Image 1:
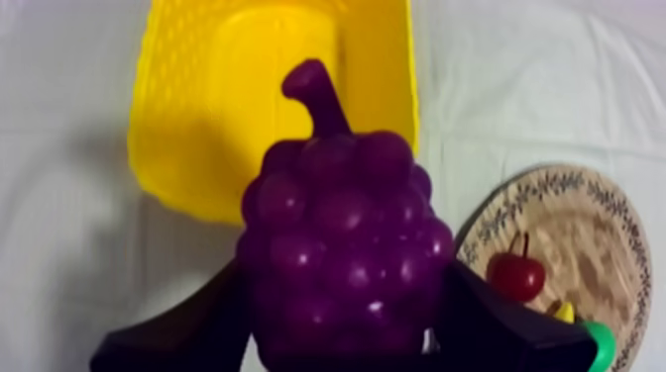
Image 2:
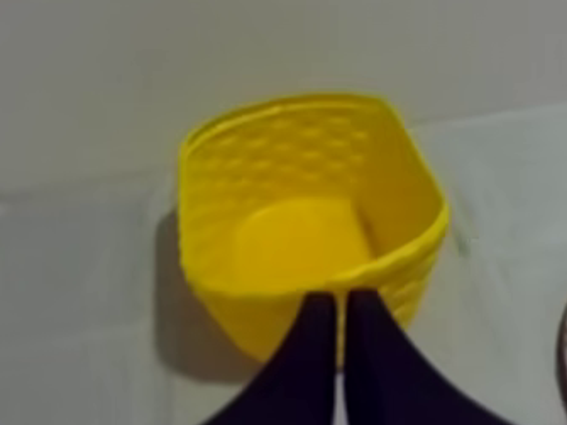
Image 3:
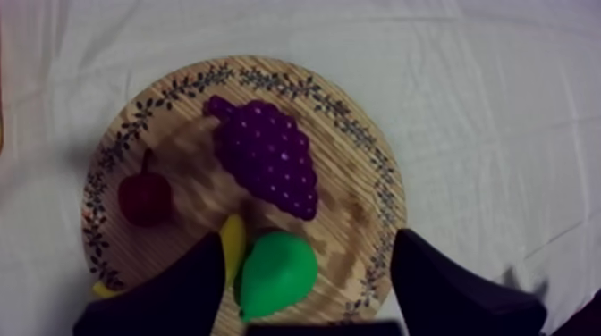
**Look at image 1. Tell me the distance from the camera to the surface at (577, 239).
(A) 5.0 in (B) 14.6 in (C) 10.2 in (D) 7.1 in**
(B) 14.6 in

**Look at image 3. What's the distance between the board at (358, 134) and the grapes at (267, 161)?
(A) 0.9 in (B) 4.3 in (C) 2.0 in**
(B) 4.3 in

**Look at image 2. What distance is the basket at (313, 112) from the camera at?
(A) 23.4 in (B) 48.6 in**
(A) 23.4 in

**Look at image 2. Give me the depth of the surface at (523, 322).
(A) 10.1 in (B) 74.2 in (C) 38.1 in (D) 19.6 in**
(D) 19.6 in

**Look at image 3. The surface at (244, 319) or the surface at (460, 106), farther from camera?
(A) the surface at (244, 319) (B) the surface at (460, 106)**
(B) the surface at (460, 106)

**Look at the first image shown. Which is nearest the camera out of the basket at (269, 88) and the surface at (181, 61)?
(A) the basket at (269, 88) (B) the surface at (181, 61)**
(B) the surface at (181, 61)

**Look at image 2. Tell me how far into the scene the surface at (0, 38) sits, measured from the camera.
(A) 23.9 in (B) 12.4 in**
(A) 23.9 in

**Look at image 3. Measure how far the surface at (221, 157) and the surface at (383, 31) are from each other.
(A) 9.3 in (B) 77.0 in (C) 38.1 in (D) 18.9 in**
(A) 9.3 in

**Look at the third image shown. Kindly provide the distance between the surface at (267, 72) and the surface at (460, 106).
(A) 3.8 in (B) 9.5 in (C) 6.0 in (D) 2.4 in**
(B) 9.5 in

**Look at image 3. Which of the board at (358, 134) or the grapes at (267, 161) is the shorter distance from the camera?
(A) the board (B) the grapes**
(B) the grapes

